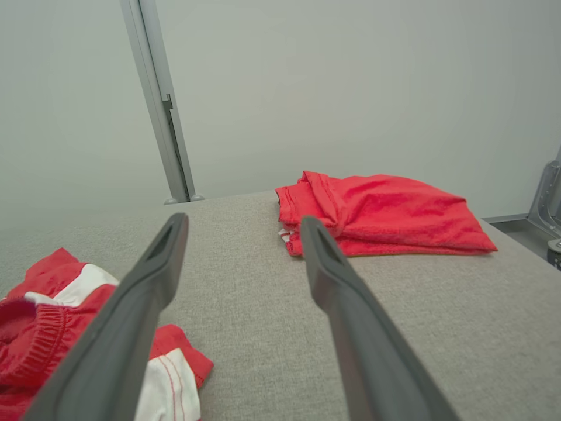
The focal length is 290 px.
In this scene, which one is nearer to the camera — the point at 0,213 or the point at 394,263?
the point at 394,263

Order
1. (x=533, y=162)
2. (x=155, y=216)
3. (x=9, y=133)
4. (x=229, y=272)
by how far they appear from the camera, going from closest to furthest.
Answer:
1. (x=229, y=272)
2. (x=155, y=216)
3. (x=9, y=133)
4. (x=533, y=162)

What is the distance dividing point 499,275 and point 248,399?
0.800ft

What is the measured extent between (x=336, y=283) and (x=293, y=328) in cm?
16.3

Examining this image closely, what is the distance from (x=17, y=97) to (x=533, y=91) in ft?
4.020

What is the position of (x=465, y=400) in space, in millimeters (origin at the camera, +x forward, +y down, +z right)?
(180, 114, 110)

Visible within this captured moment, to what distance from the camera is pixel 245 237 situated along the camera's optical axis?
0.336 m

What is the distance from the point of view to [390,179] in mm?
401

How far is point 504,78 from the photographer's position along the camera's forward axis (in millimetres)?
715

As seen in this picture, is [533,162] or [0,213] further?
[533,162]

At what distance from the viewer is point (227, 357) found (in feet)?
0.673

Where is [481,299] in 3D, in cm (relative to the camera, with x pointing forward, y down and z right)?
(24.8, 7.2, 16.2)

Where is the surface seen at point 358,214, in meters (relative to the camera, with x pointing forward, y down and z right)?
(0.321, 0.004, 0.083)

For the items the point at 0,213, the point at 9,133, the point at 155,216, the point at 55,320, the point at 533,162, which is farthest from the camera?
the point at 533,162

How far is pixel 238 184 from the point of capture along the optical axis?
29.72 inches

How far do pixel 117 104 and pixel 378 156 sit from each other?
650mm

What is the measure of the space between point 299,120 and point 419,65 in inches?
11.48

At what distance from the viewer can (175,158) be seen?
0.699 meters

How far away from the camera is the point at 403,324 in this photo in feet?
0.753

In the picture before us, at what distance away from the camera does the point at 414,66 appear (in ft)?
2.214

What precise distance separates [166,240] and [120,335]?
35mm

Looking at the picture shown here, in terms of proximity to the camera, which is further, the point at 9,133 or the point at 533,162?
the point at 533,162

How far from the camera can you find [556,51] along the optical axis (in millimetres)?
701
